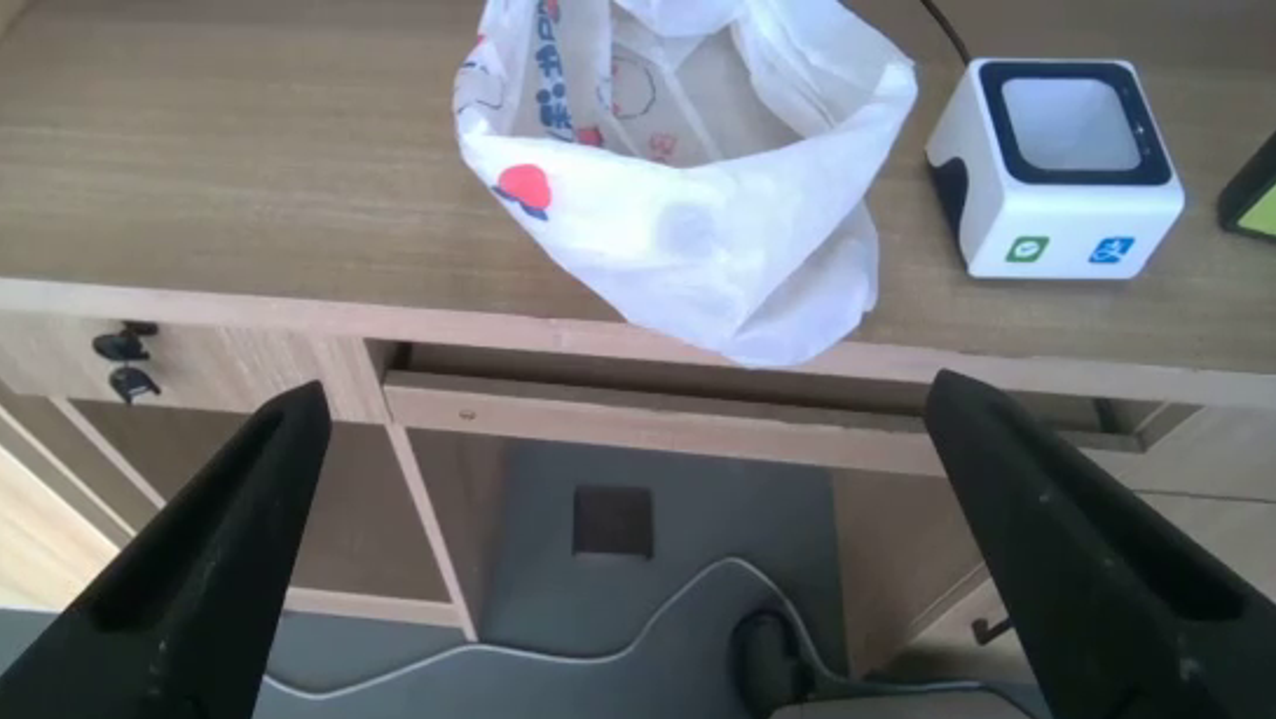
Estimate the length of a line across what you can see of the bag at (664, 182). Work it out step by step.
True span ≈ 19.6 cm
Endpoints: (485, 182), (869, 182)
Apparent span = 869 - 485 = 384 px
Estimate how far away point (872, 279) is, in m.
0.430
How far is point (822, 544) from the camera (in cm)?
113.2
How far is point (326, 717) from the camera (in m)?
1.010
